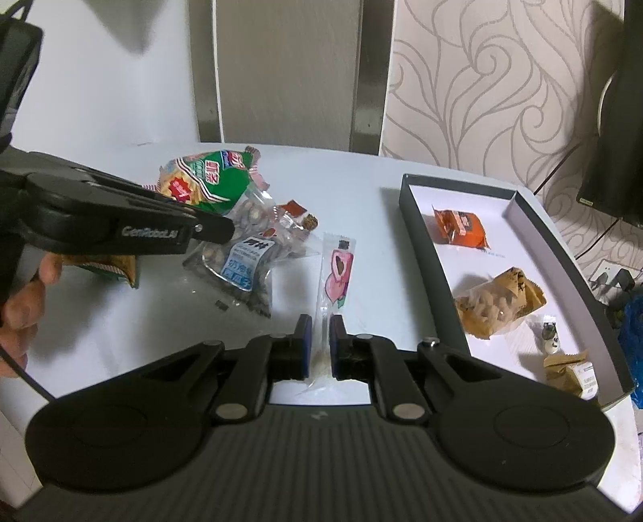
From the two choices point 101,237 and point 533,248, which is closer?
point 101,237

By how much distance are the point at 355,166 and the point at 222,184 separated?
8.40 inches

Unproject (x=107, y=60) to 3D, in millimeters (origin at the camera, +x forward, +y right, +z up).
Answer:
(415, -442, 404)

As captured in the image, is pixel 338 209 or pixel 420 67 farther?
pixel 420 67

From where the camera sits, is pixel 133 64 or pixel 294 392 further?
pixel 133 64

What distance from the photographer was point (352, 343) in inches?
4.02

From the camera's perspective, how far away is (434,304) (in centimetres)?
23.1

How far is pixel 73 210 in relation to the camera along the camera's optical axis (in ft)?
0.24

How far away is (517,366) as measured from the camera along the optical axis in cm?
18.9

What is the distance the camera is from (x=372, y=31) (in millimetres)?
385

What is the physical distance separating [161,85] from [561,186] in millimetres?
954

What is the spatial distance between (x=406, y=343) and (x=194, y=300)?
17.5 centimetres

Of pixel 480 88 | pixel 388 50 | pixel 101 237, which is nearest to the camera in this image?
pixel 101 237

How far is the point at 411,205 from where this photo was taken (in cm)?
30.1

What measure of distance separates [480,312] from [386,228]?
0.15 meters

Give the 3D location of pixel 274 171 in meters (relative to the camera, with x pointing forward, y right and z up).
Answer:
(0.414, -0.062, 0.115)

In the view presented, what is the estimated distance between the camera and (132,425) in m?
0.04

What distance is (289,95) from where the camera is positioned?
0.50 metres

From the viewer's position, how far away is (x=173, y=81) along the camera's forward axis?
547 millimetres

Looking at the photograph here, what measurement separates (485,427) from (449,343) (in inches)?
6.42

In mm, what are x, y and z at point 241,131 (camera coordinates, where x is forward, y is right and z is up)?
(566, -157, 247)

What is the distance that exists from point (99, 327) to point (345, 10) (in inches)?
21.56

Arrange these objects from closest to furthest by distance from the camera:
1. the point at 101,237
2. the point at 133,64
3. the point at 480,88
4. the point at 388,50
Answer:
the point at 101,237 < the point at 388,50 < the point at 480,88 < the point at 133,64
